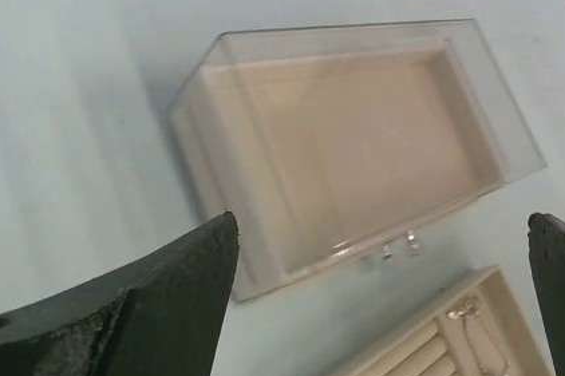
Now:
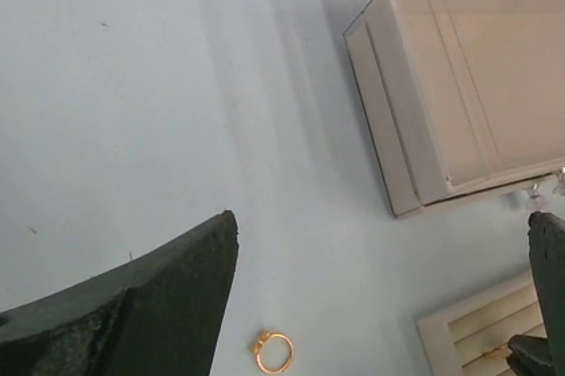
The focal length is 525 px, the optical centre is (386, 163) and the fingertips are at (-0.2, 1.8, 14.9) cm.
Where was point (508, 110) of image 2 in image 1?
[348, 176]
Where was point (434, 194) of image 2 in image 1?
[270, 284]
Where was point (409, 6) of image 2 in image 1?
[228, 83]
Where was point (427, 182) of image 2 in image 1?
[262, 272]
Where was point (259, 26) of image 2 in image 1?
[61, 114]
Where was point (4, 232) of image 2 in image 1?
out of view
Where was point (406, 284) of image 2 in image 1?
[256, 375]
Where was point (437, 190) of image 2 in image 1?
[272, 281]
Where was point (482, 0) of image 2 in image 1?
[313, 65]
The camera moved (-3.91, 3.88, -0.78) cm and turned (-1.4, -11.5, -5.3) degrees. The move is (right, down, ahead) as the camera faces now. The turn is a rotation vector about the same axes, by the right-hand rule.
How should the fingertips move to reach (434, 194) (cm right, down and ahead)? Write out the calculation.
Match in image 1: (270, 284)
Lens distortion: small
Without the rotation = (270, 284) rotated by (1.4, 11.5, 5.3) degrees = (368, 262)
Parallax in y = 262 - 194 = 68 px
Pixels from centre = 262 - 163 = 99 px
Depth = (focal length * move down - pixels from centre * move ahead) / parallax = (525 * 3.88 - 99 * (-0.78)) / 68 = (2037 - (-77.22)) / 68 = 2114.22 / 68 = 31.1 cm
Right of the camera = (x - centre x) * depth / focal length = (434 - 386) * 31.1 / 525 = 2.8 cm
Down from the camera = (y - centre y) * depth / focal length = (194 - 163) * 31.1 / 525 = 1.8 cm
Offset = (right, down, depth) - fingertips = (2.8, 1.8, 31.1) - (-0.2, 1.8, 14.9) = (3.0, 0.0, 16.2) cm
Between the fingers? no
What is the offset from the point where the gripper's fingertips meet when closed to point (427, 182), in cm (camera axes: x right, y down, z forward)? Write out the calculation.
Match in image 1: (262, 272)
Lens distortion: small
Without the rotation = (262, 272) rotated by (1.4, 11.5, 5.3) degrees = (361, 249)
Parallax in y = 249 - 182 = 67 px
Pixels from centre = 249 - 163 = 86 px
Depth = (focal length * move down - pixels from centre * move ahead) / parallax = (525 * 3.88 - 86 * (-0.78)) / 67 = (2037 - (-67.08)) / 67 = 2104.08 / 67 = 31.4 cm
Right of the camera = (x - centre x) * depth / focal length = (427 - 386) * 31.4 / 525 = 2.5 cm
Down from the camera = (y - centre y) * depth / focal length = (182 - 163) * 31.4 / 525 = 1.1 cm
Offset = (right, down, depth) - fingertips = (2.5, 1.1, 31.4) - (-0.2, 1.8, 14.9) = (2.7, -0.7, 16.5) cm
Between the fingers? no
